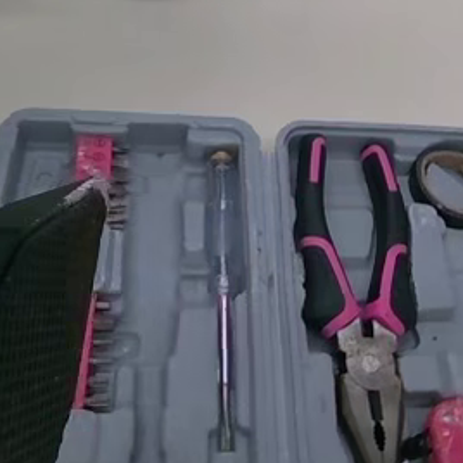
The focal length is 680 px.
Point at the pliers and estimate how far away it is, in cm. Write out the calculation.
Pixel: (365, 332)
Edges: (302, 315), (415, 303)
Size in pixels = √((415 − 302)² + (315 − 303)²) = 114 px
Actual size ≈ 4.9 cm
Distance = focal length × actual size / size in pixels = 680 × 4.9 / 114 = 29.2 cm
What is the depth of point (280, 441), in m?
0.25
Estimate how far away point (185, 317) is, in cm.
27.2
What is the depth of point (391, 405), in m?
0.26
